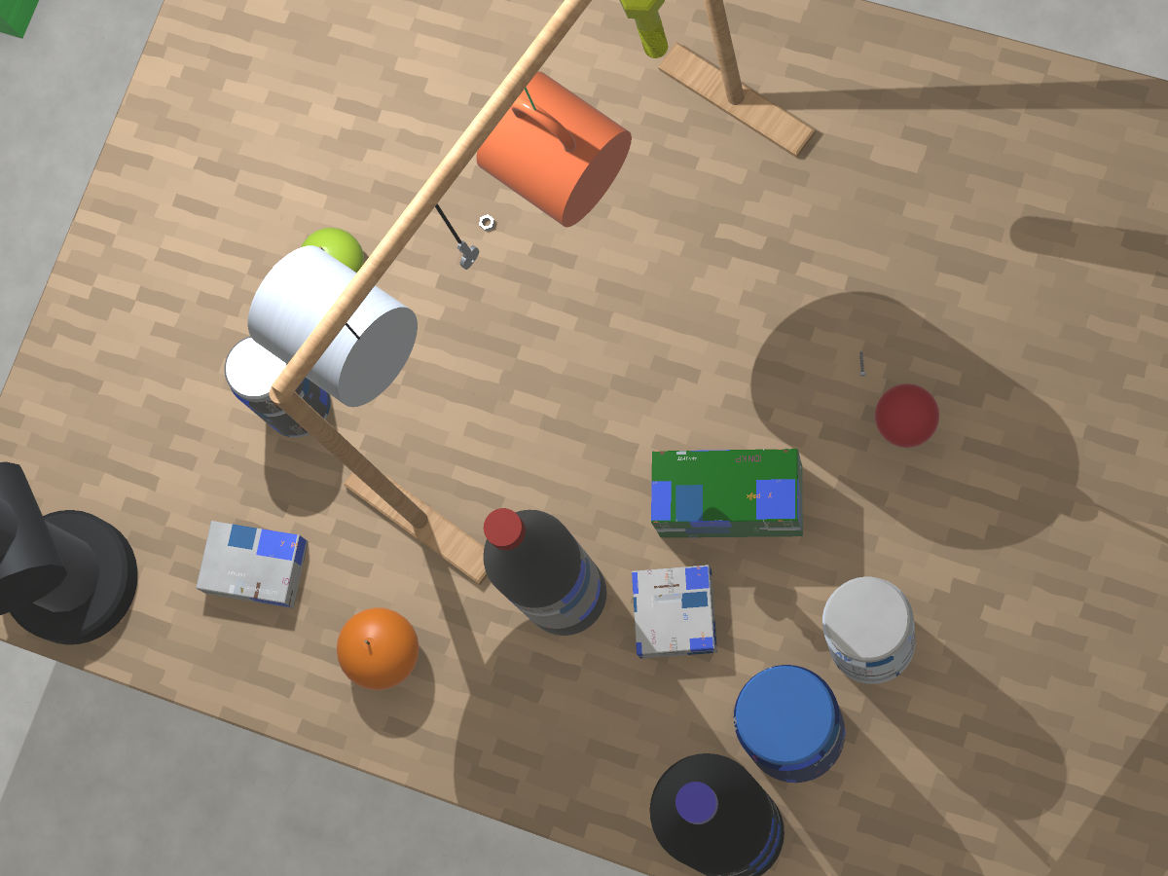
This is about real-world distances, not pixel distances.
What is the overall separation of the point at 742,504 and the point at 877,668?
0.618ft

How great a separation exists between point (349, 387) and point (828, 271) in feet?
1.788

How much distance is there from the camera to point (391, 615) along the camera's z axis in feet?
6.612

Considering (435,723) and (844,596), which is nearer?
(844,596)

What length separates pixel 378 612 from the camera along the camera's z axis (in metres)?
2.015

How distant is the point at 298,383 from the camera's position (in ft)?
5.370

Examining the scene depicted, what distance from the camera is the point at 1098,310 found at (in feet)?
6.681

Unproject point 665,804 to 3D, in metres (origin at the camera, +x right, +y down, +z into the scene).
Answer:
(0.062, 0.278, 1.731)

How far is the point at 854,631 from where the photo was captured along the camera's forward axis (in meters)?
1.872

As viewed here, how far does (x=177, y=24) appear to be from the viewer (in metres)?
2.245

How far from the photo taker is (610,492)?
6.776 feet

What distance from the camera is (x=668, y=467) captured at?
1.990 meters

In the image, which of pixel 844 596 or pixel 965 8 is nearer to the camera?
pixel 844 596

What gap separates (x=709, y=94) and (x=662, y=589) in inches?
18.58

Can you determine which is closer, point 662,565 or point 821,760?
point 821,760

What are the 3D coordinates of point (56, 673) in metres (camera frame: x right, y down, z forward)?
(-0.664, 0.296, 2.871)

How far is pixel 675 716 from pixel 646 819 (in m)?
0.092
